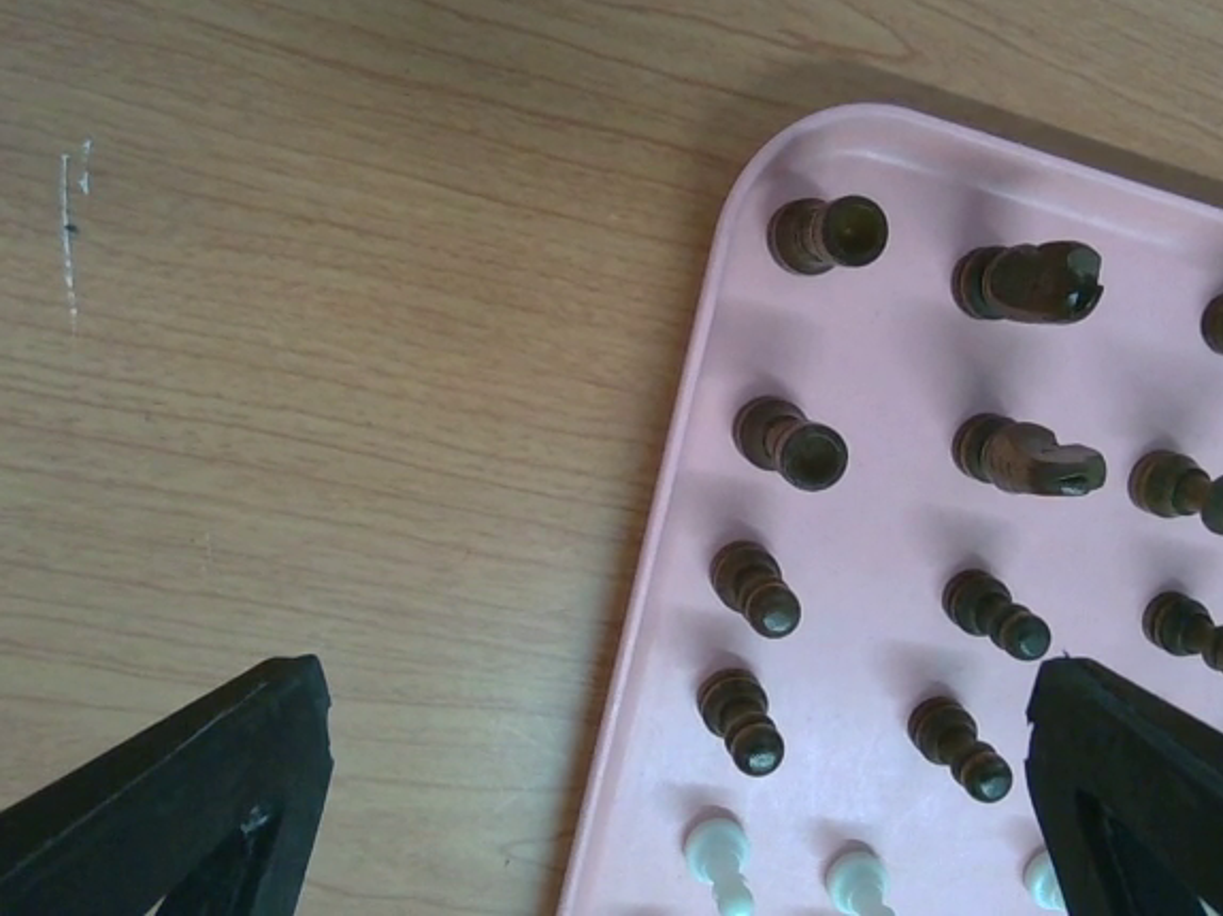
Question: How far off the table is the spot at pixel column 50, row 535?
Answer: 0.000 metres

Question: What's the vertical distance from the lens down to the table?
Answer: 0.183 metres

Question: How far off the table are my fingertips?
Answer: 0.097 metres

